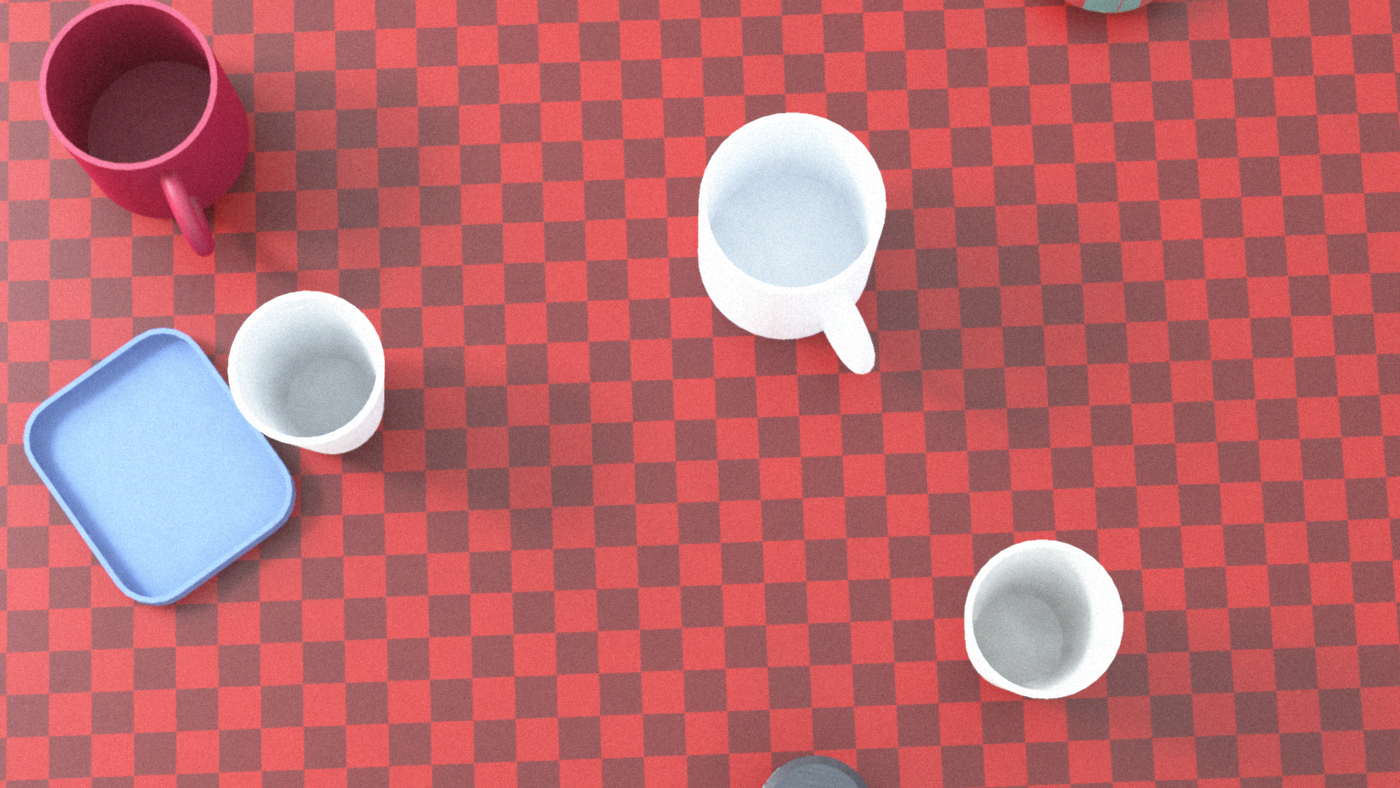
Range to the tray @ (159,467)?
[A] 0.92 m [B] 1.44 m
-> B
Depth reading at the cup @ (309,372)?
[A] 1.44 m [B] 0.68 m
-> A
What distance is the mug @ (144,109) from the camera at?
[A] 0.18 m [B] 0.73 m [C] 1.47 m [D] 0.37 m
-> C
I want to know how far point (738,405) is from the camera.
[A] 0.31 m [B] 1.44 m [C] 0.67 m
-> B
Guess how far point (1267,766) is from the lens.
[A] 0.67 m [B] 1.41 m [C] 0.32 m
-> B
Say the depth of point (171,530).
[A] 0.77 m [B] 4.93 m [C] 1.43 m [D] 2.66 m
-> C
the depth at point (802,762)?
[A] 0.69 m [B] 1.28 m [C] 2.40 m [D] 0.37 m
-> B
